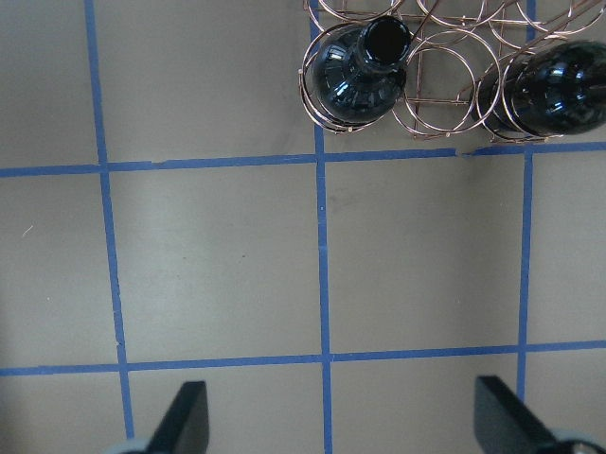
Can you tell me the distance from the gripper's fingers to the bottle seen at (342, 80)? Close to 22.4 centimeters.
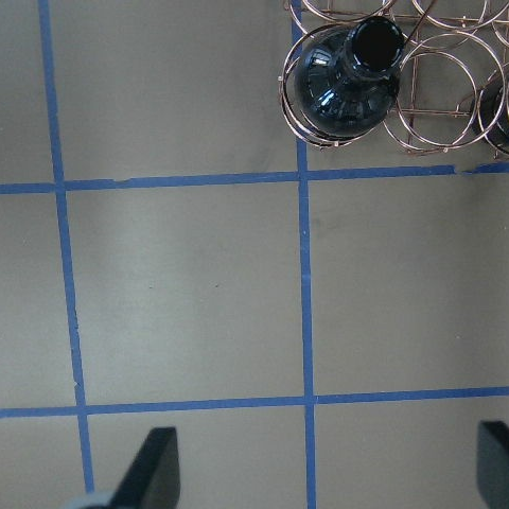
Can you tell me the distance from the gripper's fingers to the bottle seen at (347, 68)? Close to 18.7 centimeters.
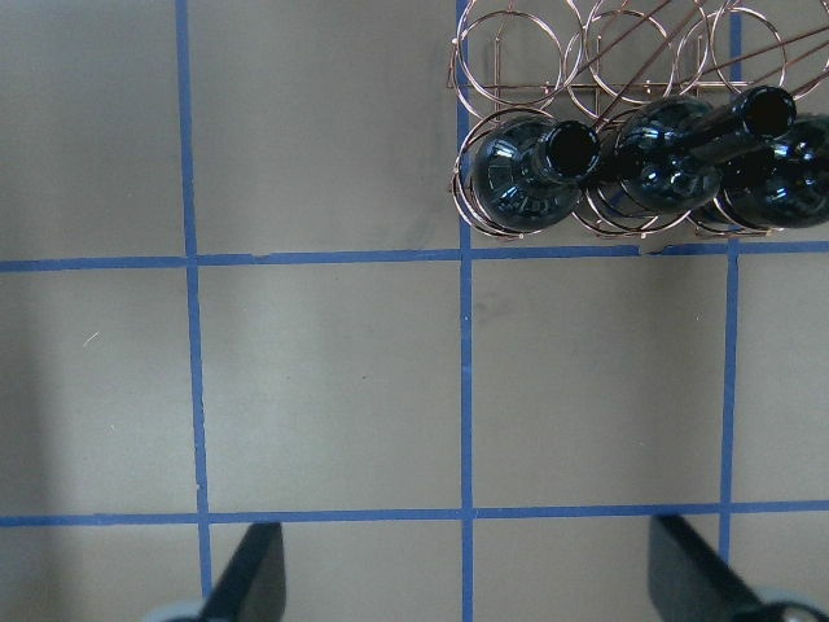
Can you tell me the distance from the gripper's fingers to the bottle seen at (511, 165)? Close to 24.3 centimeters.
